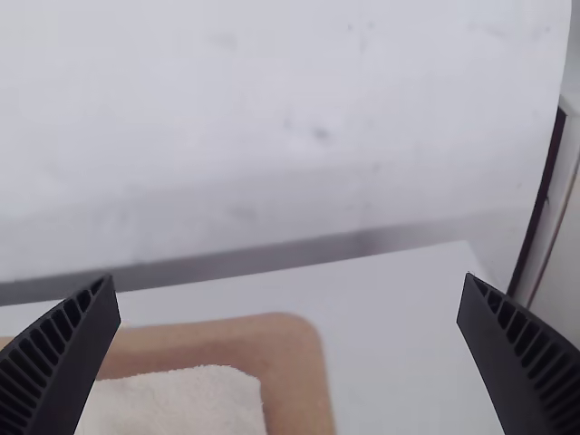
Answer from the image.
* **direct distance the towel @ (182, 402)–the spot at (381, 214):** 22.2 inches
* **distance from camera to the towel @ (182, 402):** 13.6 inches
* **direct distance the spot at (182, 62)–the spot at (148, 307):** 13.0 inches
